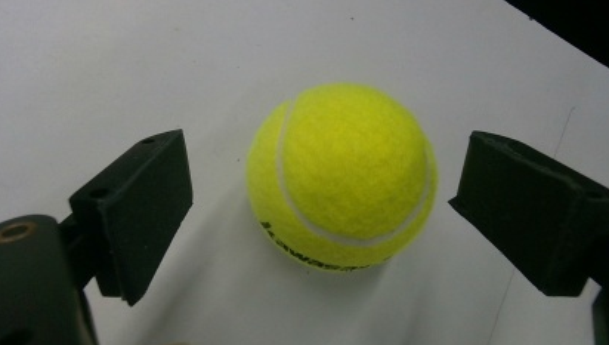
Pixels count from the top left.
How far do you reckon the spot at pixel 605,129 is from the spot at pixel 339,178, in cm? Return JSON.

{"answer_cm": 23.2}

Estimate the camera's range to the spot at pixel 495,139. (in cm) Return JSON.

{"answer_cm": 8.8}

Guess how far the spot at pixel 339,178 is from the lens. (in cm) Return JSON.

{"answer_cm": 8.7}

Give me the depth of the spot at pixel 8,205. (in cm) Return JSON.

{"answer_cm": 12.1}

What's the 3D distance the spot at pixel 141,67 to the spot at pixel 15,233, in cm? Return JSON.

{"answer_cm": 11.6}

